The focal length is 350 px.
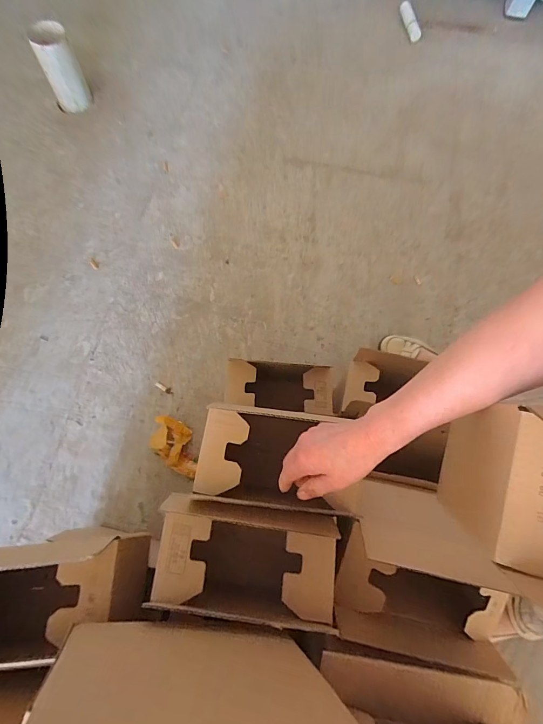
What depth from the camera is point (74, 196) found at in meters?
1.175

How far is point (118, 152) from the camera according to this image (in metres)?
1.248

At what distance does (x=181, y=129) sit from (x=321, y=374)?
3.582 feet

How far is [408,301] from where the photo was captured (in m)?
1.022

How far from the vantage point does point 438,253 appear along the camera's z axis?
1.077 meters

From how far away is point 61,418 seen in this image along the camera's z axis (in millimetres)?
904

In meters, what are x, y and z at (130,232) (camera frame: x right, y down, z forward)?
(-0.442, -0.405, 1.113)

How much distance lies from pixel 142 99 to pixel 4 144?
506 mm

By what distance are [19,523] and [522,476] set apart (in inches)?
38.97

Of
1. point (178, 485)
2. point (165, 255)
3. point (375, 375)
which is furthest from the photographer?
point (165, 255)

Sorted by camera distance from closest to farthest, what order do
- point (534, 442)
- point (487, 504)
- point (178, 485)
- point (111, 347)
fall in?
point (534, 442)
point (487, 504)
point (178, 485)
point (111, 347)

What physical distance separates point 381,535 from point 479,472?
161mm

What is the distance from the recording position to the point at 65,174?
1211 mm

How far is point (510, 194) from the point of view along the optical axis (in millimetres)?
1178

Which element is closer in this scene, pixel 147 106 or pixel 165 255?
pixel 165 255

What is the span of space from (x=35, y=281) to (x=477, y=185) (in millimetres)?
1440

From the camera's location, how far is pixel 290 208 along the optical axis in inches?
48.10

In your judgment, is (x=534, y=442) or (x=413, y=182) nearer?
(x=534, y=442)

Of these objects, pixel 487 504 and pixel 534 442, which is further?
pixel 487 504

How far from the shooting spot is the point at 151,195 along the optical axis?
115.6 centimetres

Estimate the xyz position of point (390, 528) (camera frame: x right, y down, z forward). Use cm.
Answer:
(16.0, 22.4, 47.7)

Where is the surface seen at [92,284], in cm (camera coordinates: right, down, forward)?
(-52.7, -23.0, 104.6)

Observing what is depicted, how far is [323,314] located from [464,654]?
2.535 feet
